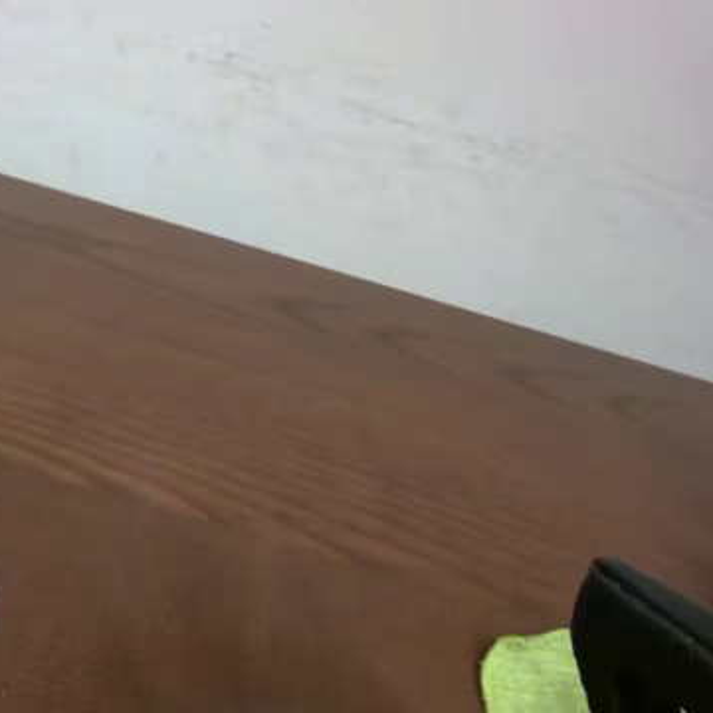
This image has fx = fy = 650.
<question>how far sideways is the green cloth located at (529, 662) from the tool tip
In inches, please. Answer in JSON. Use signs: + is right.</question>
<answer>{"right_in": 4.7}</answer>
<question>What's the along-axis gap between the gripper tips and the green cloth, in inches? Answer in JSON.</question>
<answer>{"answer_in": 5.3}</answer>
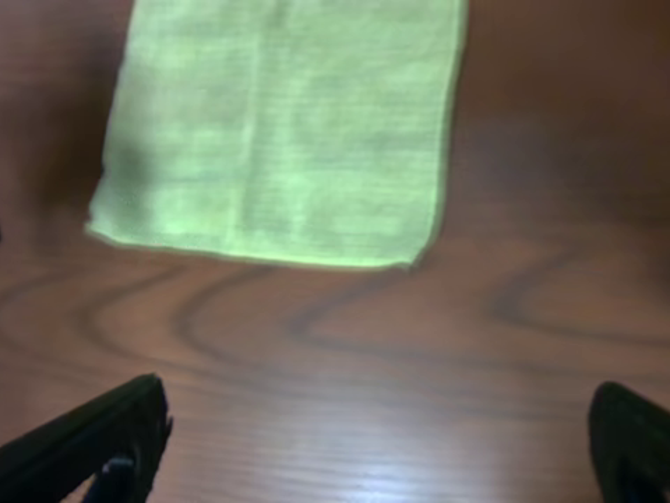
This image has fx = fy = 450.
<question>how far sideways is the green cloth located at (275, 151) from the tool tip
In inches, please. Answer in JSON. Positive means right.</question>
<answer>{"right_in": -3.0}</answer>
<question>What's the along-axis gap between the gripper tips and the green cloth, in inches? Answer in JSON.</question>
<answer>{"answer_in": 10.2}</answer>
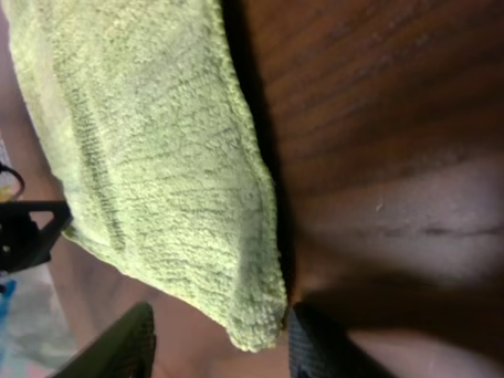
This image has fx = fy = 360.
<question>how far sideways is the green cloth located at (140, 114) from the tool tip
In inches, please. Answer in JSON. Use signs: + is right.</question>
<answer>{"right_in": -1.1}</answer>
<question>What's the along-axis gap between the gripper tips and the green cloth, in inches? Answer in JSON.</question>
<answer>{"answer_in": 2.1}</answer>
